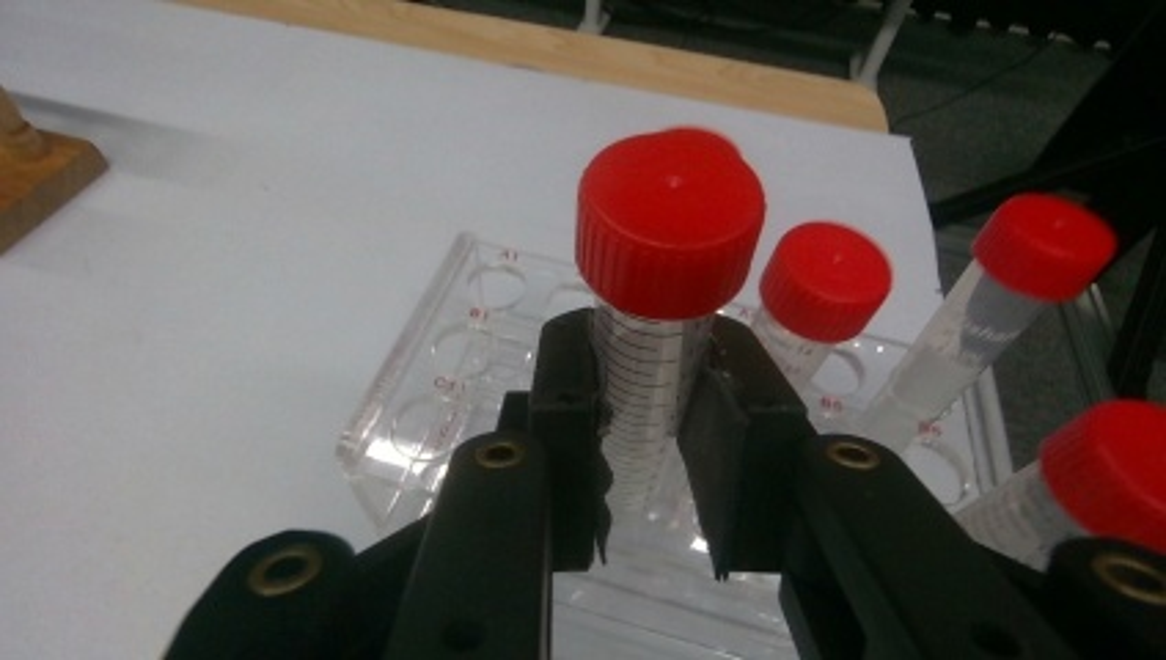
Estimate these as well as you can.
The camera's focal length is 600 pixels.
Q: From this photo, how wide is the red cap at (669, 185)? Tell me briefly.
A: About 1.6 centimetres across.
Q: Depth estimate for the red cap at (669, 185), please. Tell me briefly.
A: The depth is 5.4 centimetres.
